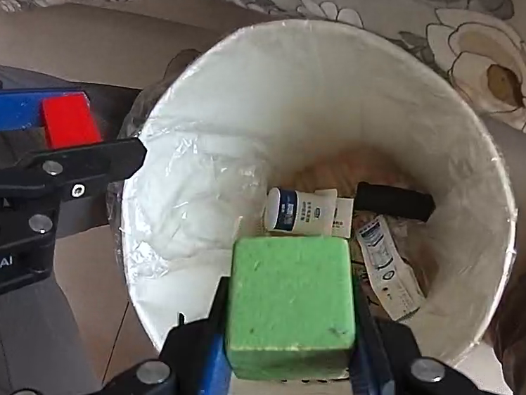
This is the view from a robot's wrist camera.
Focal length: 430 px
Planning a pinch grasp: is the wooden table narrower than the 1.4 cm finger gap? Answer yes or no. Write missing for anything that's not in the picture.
missing
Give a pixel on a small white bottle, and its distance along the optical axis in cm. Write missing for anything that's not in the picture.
297,210, 44 cm
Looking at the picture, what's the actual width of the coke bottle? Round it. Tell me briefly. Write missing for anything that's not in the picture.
missing
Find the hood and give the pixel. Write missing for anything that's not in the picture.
missing
